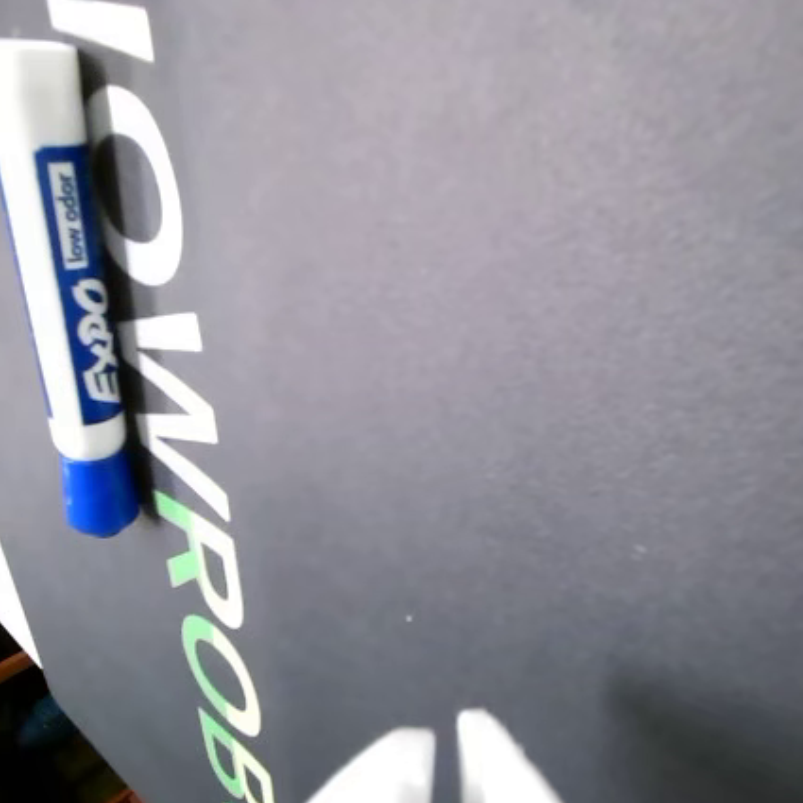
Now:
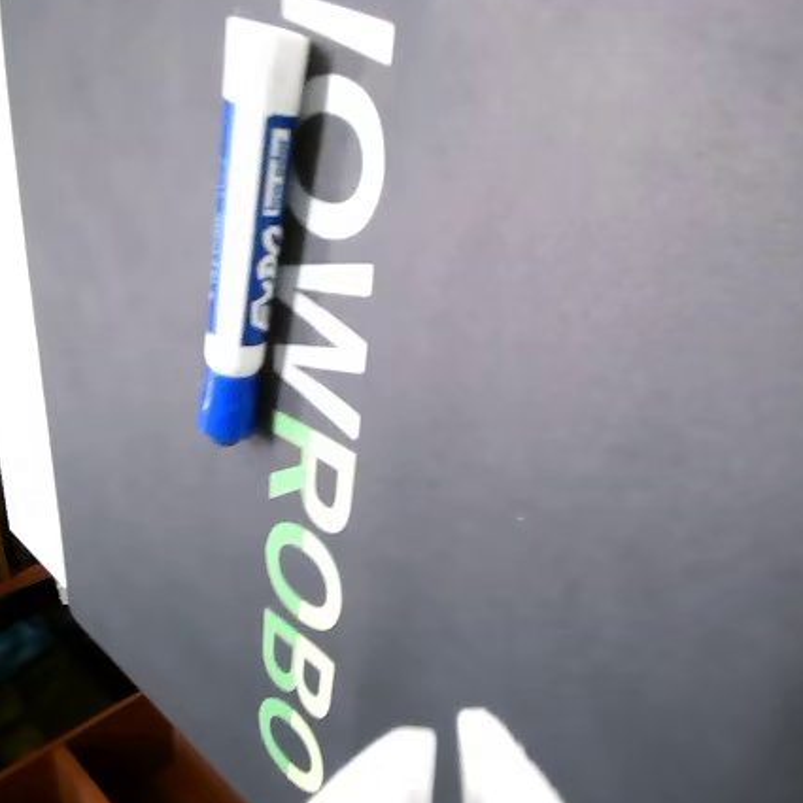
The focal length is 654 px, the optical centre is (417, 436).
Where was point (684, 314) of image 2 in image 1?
[532, 347]
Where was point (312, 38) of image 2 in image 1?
[79, 46]
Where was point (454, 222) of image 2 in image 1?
[259, 250]
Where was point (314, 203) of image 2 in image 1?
[128, 244]
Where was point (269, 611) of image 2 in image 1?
[202, 711]
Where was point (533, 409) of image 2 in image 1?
[391, 482]
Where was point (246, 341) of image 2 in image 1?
[89, 418]
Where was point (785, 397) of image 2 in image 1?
[684, 459]
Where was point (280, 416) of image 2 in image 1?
[159, 496]
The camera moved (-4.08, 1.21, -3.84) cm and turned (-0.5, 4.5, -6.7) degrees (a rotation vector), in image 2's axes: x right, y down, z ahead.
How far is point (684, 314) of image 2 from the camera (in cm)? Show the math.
Match in image 1: (532, 347)
Lens distortion: small
Corrected for the turn = (532, 347) rotated by (0.5, -4.5, 6.7) degrees = (490, 353)
Shift in x = 490 - 684 = -194 px
Pixels from centre = 490 - 417 = 73 px
Depth = (focal length * move right - pixels from centre * move ahead) / shift = (654 * (-4.08) - 73 * (-3.84)) / (-194) = (-2668.32 - (-280.32)) / (-194) = -2388 / (-194) = 12.3 cm
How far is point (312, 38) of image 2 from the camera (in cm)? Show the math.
Match in image 1: (79, 46)
Lens distortion: small
Corrected for the turn = (79, 46) rotated by (0.5, -4.5, 6.7) degrees = (61, -20)
Shift in x = 61 - 312 = -251 px
Pixels from centre = 61 - 417 = -356 px
Depth = (focal length * move right - pixels from centre * move ahead) / shift = (654 * (-4.08) - (-356) * (-3.84)) / (-251) = (-2668.32 - 1367.04) / (-251) = -4035.36 / (-251) = 16.1 cm
